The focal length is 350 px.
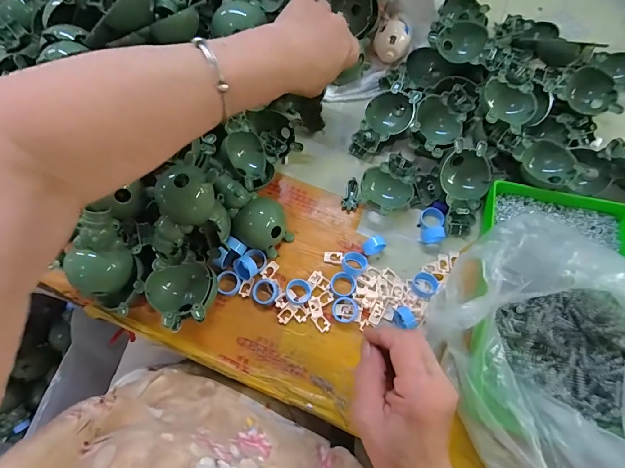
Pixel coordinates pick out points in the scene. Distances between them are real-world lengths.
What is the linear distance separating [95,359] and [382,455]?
1.597 feet

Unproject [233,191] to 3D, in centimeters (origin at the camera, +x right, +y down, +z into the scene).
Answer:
(-8.6, -4.6, 37.6)

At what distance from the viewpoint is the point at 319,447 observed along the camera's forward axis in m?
0.325

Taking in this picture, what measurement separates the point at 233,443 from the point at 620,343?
0.347 metres

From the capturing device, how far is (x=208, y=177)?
0.328 meters

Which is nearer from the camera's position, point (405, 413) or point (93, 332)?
point (405, 413)

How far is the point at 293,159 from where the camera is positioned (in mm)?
444

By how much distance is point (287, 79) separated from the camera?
0.955 feet

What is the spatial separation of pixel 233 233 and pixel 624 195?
0.454 metres

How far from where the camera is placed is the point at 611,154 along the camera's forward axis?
371 mm

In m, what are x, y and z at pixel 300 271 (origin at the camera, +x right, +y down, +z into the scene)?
(-0.013, 0.042, 0.393)

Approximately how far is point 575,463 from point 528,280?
0.487ft

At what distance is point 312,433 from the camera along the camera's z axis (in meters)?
0.348

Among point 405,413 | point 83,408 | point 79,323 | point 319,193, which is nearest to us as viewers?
point 83,408

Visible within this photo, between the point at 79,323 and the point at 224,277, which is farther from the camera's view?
the point at 79,323

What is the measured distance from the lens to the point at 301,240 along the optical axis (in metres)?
0.405

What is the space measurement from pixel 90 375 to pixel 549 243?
63.5 cm

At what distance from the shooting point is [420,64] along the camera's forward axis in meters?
0.465

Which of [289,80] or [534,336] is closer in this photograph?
[289,80]

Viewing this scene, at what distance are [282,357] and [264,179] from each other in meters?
0.202

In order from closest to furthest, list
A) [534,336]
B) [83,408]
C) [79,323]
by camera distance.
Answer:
[83,408] < [534,336] < [79,323]

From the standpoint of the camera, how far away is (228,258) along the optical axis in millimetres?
381

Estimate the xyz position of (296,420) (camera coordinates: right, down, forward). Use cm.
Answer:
(-1.6, 19.0, 35.5)
